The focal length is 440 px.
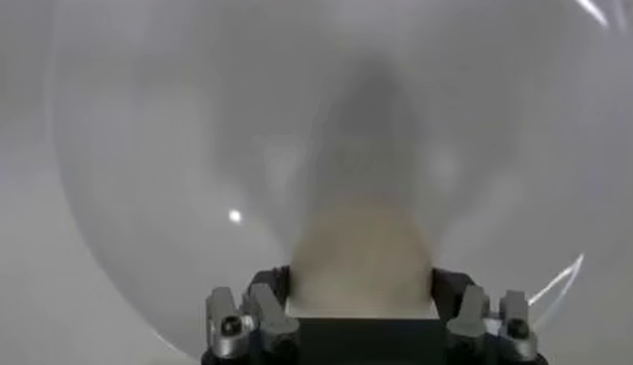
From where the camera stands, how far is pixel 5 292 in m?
0.25

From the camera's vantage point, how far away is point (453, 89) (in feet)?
0.82

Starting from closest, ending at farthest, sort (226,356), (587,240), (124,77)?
(226,356)
(124,77)
(587,240)

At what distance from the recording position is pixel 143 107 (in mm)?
239

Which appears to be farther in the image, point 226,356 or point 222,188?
point 222,188

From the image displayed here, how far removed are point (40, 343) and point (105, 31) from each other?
0.585ft

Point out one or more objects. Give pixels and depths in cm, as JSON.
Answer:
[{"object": "bun", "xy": [361, 247], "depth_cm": 22.7}, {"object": "plate", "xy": [176, 128], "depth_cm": 24.3}]

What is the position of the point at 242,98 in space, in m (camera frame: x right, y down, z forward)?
(-0.041, -0.047, 0.245)

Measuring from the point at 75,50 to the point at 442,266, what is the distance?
230 millimetres

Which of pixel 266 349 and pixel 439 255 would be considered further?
pixel 439 255

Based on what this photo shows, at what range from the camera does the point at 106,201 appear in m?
0.24

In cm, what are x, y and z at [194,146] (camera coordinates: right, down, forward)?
(-6.7, -2.0, 24.6)

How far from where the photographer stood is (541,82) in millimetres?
247

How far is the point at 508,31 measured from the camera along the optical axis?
0.800ft

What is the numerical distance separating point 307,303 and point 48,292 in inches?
5.93

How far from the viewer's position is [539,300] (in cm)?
26.8

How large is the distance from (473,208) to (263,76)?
0.475 feet

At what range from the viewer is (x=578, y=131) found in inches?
9.82
